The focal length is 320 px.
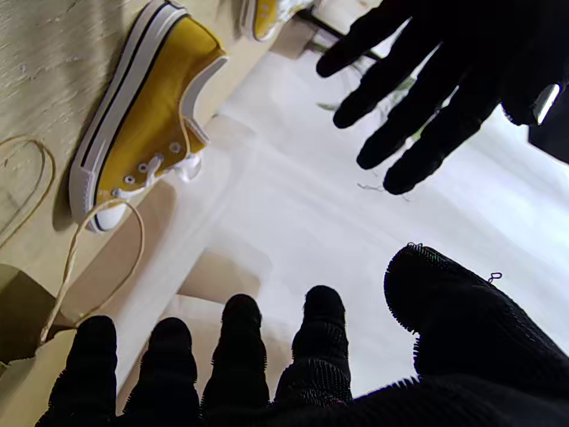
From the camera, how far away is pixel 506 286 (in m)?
0.785

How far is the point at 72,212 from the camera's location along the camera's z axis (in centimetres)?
28.5

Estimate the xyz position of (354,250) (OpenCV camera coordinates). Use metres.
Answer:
(0.140, 0.077, 0.697)

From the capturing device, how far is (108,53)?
0.758 ft

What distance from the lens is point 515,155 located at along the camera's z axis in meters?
1.027

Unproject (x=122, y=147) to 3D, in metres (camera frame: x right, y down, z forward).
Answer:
(-0.141, -0.058, 0.266)

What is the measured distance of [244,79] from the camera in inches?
32.25

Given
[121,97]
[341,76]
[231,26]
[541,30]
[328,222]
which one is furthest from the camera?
[341,76]

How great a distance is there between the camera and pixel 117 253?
48.7 cm

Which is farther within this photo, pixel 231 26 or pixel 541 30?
pixel 231 26

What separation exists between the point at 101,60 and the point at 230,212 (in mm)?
428

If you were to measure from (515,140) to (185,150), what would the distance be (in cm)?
110.6

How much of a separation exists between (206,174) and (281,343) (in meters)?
0.357

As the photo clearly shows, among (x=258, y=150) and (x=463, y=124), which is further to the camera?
(x=258, y=150)

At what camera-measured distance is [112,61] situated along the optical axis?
0.241m

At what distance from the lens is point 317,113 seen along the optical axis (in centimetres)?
84.9

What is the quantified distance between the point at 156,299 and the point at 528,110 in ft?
1.657

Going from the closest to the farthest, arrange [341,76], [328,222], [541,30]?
[541,30]
[328,222]
[341,76]

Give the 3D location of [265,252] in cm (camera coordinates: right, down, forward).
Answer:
(-3.8, 7.5, 62.8)

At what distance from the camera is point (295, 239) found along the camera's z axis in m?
0.663

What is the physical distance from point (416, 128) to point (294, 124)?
1.990ft

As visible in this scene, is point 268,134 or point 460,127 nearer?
point 460,127

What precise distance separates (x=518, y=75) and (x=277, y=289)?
1.610ft
